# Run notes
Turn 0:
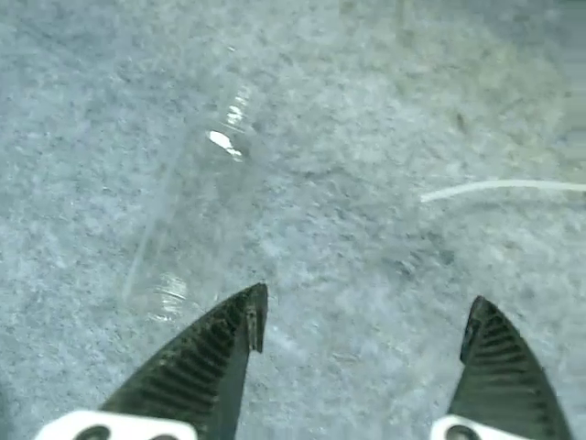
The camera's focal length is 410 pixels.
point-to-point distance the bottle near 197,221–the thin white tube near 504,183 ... 155 mm.
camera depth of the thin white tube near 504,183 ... 200 mm.
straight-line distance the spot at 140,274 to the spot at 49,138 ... 91 mm.
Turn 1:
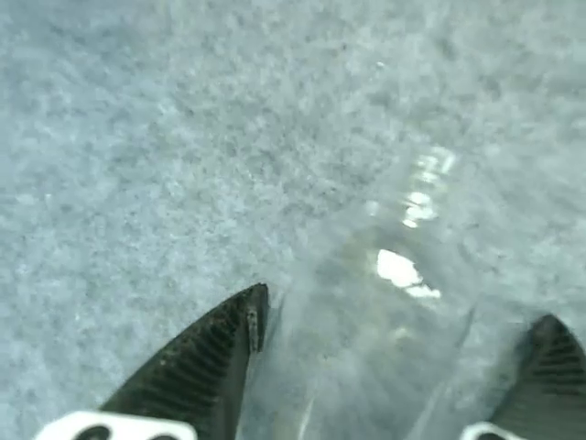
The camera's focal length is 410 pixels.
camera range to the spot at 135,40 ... 127 mm.
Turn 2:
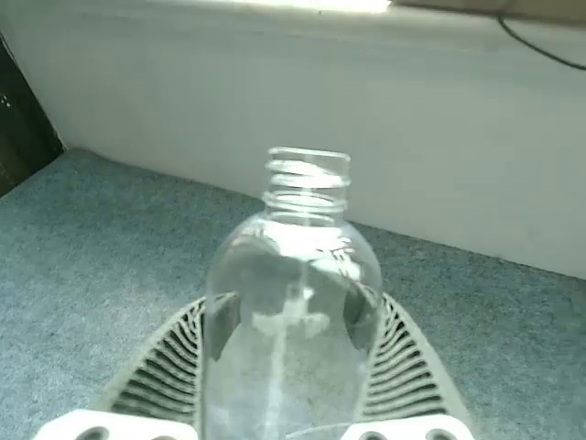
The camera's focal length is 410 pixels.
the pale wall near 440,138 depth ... 403 mm.
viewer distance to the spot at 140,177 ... 651 mm.
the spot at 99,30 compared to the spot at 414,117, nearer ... The spot at 414,117.
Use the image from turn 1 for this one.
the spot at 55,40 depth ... 132 mm.
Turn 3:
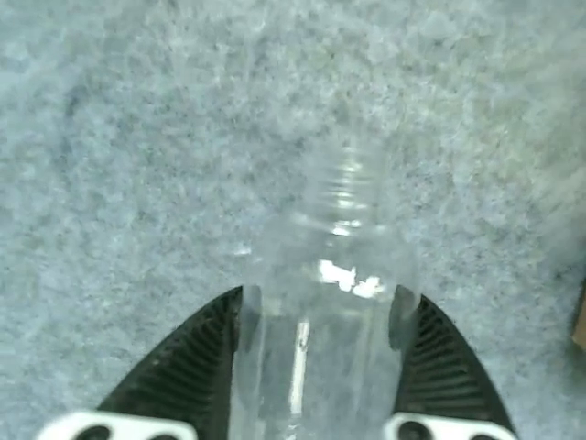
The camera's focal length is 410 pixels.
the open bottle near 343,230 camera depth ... 124 mm.
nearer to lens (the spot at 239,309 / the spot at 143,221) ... The spot at 239,309.
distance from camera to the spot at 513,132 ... 127 mm.
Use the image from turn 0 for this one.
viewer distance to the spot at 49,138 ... 227 mm.
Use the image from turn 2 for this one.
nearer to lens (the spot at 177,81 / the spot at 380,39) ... The spot at 380,39.
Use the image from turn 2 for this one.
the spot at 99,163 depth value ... 689 mm.
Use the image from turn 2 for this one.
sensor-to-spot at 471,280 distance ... 455 mm.
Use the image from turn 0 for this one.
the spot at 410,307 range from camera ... 204 mm.
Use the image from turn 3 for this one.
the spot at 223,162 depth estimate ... 129 mm.
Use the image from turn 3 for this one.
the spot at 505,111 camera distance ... 126 mm.
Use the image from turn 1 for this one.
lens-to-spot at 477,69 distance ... 109 mm.
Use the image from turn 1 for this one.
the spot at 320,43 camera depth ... 117 mm.
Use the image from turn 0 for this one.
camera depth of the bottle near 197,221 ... 216 mm.
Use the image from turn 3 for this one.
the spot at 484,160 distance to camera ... 129 mm.
